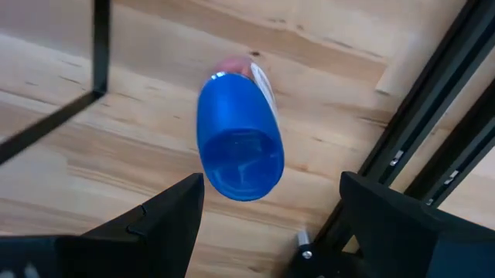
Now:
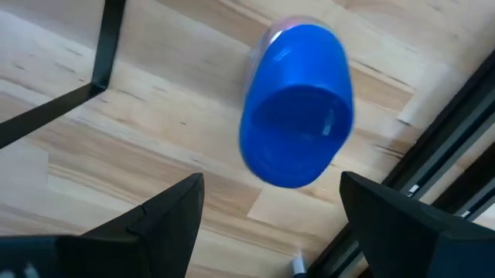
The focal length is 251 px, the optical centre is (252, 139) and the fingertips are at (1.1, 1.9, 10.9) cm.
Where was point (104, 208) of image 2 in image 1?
[119, 201]
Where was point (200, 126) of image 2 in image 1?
[192, 117]
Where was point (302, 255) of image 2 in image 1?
[306, 229]
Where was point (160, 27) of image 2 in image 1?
[145, 32]
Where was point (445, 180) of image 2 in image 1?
[433, 143]
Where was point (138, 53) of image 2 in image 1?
[129, 58]
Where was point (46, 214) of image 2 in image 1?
[71, 210]
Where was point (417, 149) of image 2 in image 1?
[398, 117]
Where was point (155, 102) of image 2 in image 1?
[150, 101]
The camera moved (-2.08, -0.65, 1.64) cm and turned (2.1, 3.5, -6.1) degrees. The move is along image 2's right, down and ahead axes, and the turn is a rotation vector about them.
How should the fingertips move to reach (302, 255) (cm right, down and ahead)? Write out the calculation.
In image 1: (306, 229)
Lens distortion: small
With the camera's turn undone = (306, 229) rotated by (-2.1, -3.5, 6.1) degrees = (280, 243)
Disparity in x = 280 − 302 = -22 px
Pixels from centre = 280 − 252 = 28 px
Depth = (focal length × move right − pixels from centre × move ahead) / disparity = (251 × (-2.08) − 28 × 1.64) / (-22) = (-522.08 − 45.92) / (-22) = -568 / (-22) = 25.8 cm
Right of the camera ≈ 5.3 cm
Down from the camera ≈ 12.1 cm
Offset = (right, down, depth) − fingertips = (5.3, 12.1, 25.8) − (1.1, 1.9, 10.9) = (4.2, 10.2, 14.9) cm
Would the fingertips close on that exact spot? no
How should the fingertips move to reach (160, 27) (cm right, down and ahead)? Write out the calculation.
In image 1: (145, 32)
Lens distortion: small
With the camera's turn undone = (145, 32) rotated by (-2.1, -3.5, 6.1) degrees = (140, 28)
Disparity in x = 140 − 160 = -20 px
Pixels from centre = 140 − 252 = -112 px
Depth = (focal length × move right − pixels from centre × move ahead) / disparity = (251 × (-2.08) − (-112) × 1.64) / (-20) = (-522.08 − (-183.68)) / (-20) = -338.4 / (-20) = 16.9 cm
Right of the camera ≈ -6.2 cm
Down from the camera ≈ -7.7 cm
Offset = (right, down, depth) − fingertips = (-6.2, -7.7, 16.9) − (1.1, 1.9, 10.9) = (-7.3, -9.6, 6.0) cm
Would the fingertips close on that exact spot? no
